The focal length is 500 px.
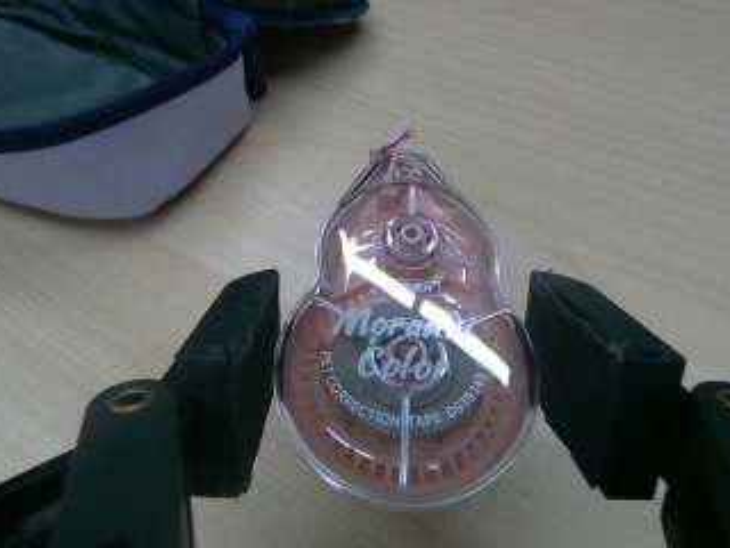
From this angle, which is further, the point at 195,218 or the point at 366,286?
the point at 195,218

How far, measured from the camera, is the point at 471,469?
7.6 centimetres

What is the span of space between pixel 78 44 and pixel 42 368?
190 mm

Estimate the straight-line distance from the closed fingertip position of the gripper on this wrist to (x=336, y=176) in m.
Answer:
0.110

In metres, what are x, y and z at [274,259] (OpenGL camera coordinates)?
(-0.034, 0.006, -0.186)

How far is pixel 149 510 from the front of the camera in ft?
0.160

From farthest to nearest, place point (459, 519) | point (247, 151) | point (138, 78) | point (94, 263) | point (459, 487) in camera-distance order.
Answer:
point (138, 78)
point (247, 151)
point (94, 263)
point (459, 519)
point (459, 487)

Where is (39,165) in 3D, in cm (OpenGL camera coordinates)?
(-10.7, 3.6, -16.1)

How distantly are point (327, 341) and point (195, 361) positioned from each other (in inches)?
0.85

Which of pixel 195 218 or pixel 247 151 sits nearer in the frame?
pixel 195 218

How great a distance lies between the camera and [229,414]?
7.0 cm

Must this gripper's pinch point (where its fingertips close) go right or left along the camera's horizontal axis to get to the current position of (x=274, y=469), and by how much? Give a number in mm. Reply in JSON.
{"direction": "left", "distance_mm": 34}

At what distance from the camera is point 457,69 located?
25.6 cm

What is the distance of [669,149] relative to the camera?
0.222 meters

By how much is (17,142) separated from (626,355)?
6.93 inches

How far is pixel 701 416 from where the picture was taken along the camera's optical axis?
6.4 cm

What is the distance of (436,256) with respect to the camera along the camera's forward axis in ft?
0.288

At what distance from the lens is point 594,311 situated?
81 mm

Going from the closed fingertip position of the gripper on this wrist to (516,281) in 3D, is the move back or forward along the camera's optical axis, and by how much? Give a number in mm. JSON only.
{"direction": "forward", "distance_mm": 68}

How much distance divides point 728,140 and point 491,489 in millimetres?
198

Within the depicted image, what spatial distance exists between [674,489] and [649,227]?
152 mm

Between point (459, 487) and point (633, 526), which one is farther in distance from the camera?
point (633, 526)

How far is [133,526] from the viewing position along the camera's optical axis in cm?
4.7

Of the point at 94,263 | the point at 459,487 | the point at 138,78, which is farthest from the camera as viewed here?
the point at 138,78

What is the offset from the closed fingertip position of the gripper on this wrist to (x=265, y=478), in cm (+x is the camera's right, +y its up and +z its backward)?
(-3.6, -5.2, -2.9)

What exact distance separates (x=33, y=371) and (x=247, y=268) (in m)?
0.077

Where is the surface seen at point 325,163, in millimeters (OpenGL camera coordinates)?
(-17, 48, -215)
